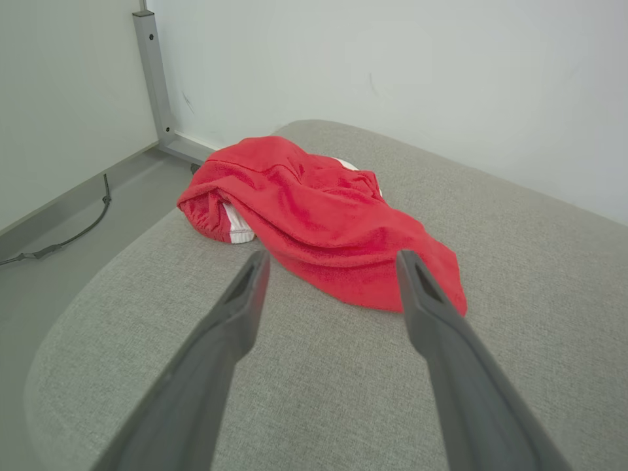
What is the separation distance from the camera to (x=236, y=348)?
0.083 meters

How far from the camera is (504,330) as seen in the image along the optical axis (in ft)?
0.841

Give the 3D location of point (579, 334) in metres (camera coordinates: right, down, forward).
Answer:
(0.226, 0.085, 0.259)

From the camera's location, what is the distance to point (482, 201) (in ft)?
1.249

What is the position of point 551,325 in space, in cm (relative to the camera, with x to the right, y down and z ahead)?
(20.2, 7.7, 26.3)

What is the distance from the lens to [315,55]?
0.607 metres

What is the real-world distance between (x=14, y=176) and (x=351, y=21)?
2.178 ft

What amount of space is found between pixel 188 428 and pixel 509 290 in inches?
11.82

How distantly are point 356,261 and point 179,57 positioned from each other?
73.9 cm

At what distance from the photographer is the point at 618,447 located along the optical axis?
0.679 feet

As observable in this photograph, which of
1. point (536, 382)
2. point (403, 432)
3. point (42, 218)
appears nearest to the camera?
point (403, 432)

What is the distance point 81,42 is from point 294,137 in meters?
0.476

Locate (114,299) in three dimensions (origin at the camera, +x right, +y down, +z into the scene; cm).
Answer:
(-15.5, 5.0, 25.4)

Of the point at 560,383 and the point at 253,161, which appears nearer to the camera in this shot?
the point at 560,383

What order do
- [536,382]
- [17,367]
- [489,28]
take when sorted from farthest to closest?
1. [17,367]
2. [489,28]
3. [536,382]

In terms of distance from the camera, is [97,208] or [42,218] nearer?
[42,218]

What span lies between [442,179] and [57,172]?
726 millimetres

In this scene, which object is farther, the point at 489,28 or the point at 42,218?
the point at 42,218

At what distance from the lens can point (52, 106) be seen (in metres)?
0.584

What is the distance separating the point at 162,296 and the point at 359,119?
53.0cm

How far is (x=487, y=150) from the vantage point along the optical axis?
23.01 inches

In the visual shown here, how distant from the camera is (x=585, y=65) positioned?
0.447m

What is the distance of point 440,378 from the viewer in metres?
0.071
